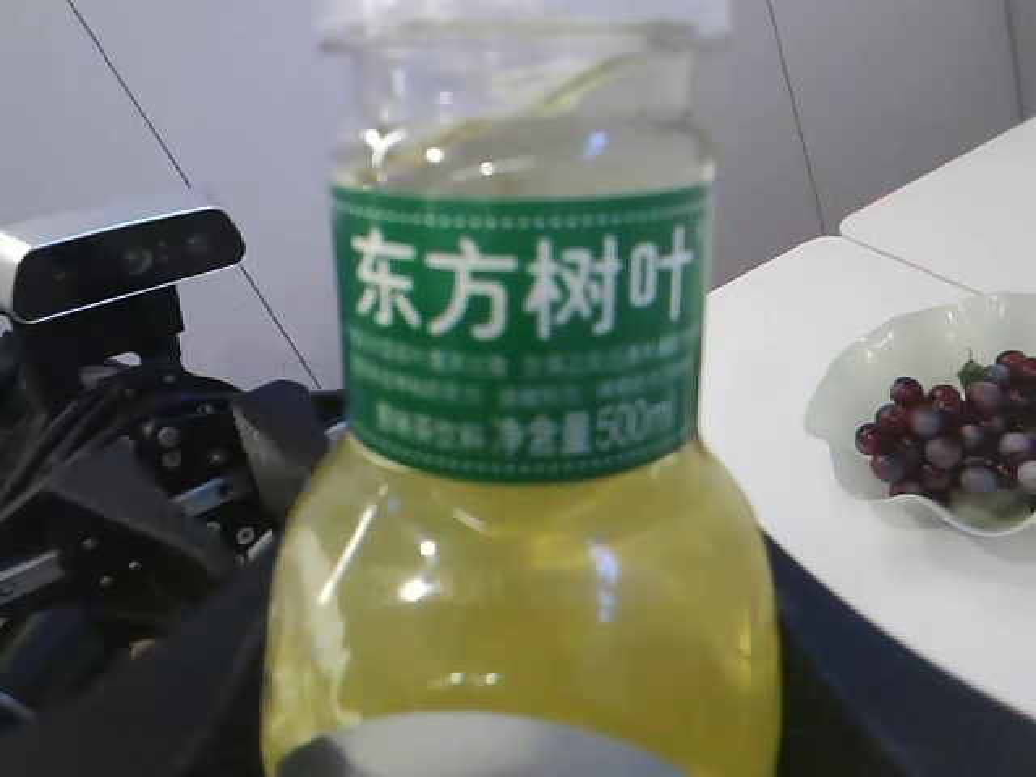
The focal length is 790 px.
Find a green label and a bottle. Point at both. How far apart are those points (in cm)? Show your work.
Green label: at (523, 332), depth ≈ 7.1 cm
Bottle: at (523, 586), depth ≈ 7.4 cm
Offset across the image ≈ 2.4 cm
Depth offset = 7.4 − 7.1 = 0.3 cm
Distance = √(offset across the image² + depth offset²) = √(2.4² + 0.3²) = 2.4 cm
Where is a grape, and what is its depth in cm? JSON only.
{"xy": [908, 392], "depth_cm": 49.6}
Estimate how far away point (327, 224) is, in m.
1.109
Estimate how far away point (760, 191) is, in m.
1.253
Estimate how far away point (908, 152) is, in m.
1.312
